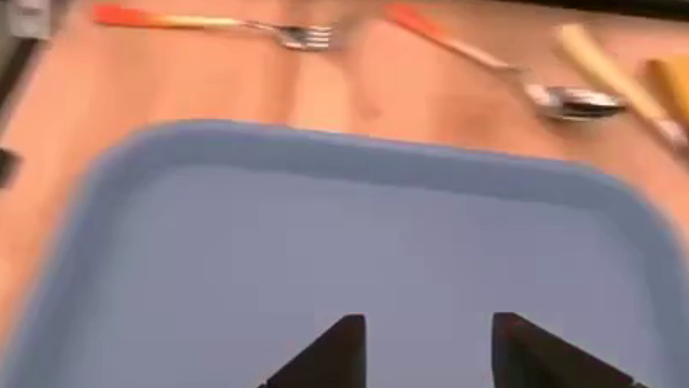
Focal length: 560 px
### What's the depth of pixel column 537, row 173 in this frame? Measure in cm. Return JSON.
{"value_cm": 34.8}

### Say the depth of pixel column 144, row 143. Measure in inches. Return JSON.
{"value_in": 13.5}

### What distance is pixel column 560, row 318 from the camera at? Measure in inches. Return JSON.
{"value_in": 12.1}

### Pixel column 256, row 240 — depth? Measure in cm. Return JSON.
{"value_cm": 32.6}

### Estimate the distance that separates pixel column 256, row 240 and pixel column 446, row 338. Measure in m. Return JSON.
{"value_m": 0.122}

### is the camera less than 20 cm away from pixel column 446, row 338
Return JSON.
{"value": false}

